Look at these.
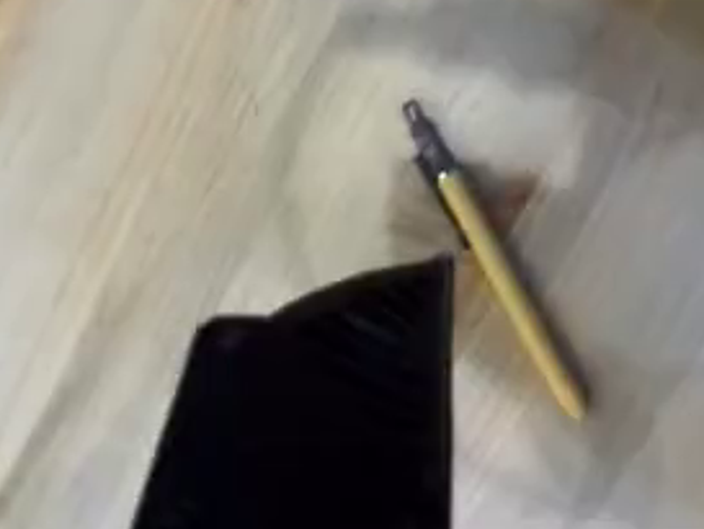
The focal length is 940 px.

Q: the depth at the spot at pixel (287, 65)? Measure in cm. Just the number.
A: 39.4
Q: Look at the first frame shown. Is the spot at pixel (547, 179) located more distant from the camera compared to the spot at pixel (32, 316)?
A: no
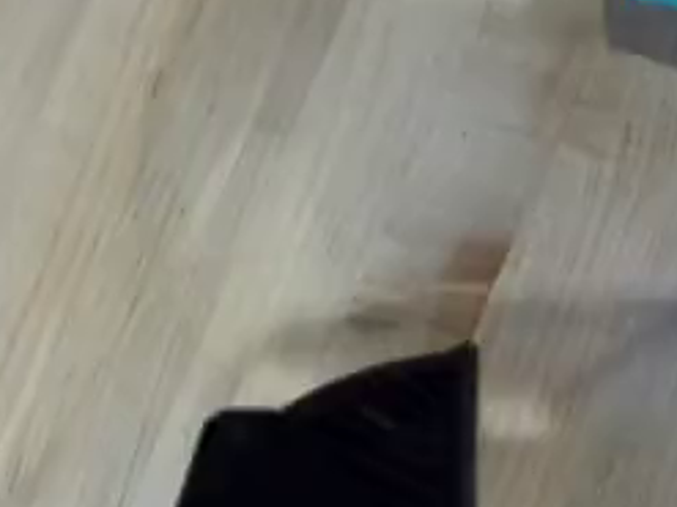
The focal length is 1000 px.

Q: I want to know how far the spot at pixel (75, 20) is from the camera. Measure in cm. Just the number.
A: 40.0
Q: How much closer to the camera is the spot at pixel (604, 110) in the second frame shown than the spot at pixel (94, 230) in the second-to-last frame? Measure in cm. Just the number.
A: 6.5
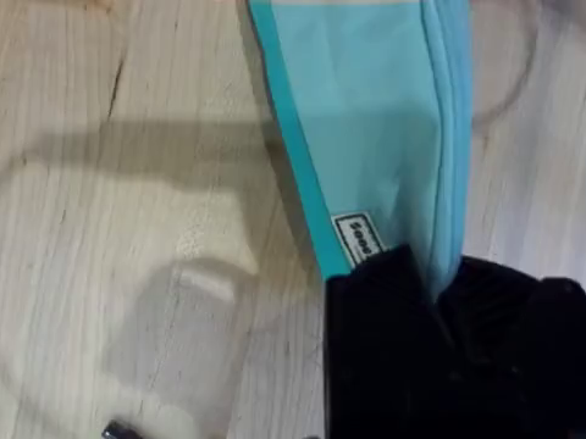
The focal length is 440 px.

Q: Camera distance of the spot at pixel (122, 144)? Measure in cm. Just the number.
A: 23.5
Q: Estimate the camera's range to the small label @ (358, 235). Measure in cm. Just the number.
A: 19.3
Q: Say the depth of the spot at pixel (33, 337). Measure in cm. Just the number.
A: 23.1
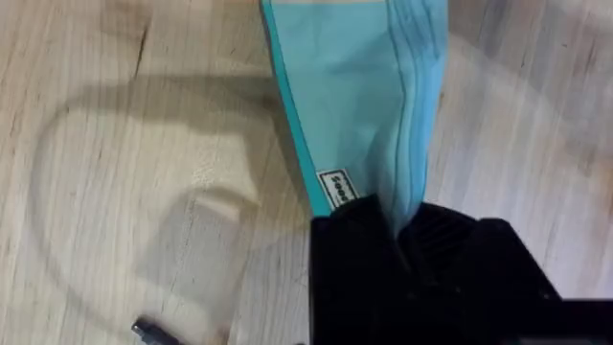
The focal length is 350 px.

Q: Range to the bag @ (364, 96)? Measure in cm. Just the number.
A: 18.4
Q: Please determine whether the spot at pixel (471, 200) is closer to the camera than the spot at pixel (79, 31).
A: no
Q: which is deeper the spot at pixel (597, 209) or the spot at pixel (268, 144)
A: spot at pixel (597, 209)
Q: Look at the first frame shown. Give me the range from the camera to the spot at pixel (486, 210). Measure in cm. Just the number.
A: 38.4
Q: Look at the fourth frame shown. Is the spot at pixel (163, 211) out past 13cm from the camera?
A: yes
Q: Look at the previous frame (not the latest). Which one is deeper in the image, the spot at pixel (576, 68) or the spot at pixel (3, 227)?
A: spot at pixel (576, 68)
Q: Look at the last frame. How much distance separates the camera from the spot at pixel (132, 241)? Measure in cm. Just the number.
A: 22.7
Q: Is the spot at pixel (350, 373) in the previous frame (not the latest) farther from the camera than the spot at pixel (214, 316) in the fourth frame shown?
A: no
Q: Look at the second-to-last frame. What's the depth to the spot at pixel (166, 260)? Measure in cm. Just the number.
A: 24.0
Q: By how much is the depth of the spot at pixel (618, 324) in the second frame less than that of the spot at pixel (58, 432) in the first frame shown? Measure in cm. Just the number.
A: 9.2
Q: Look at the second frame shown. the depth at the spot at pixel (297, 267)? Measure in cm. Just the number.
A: 37.0
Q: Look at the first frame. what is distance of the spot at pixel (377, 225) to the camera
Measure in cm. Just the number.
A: 39.4
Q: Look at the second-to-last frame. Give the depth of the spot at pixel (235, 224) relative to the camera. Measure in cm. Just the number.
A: 24.5
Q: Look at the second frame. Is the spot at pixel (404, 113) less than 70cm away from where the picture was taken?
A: yes
